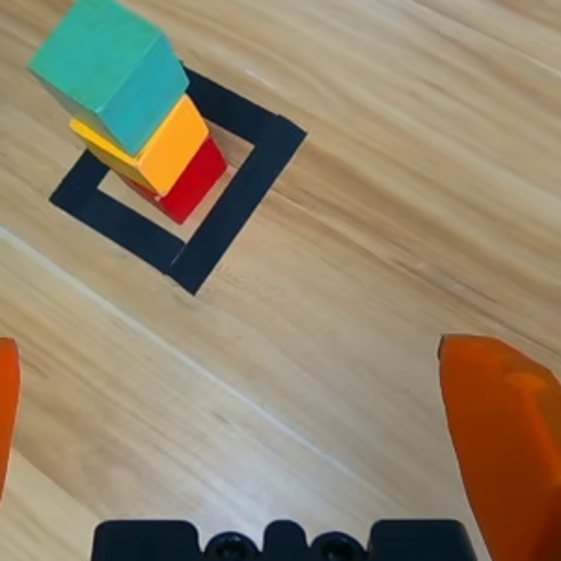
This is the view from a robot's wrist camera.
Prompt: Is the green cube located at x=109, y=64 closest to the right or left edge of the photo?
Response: left

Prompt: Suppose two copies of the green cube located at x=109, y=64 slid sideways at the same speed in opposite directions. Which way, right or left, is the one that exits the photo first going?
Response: left

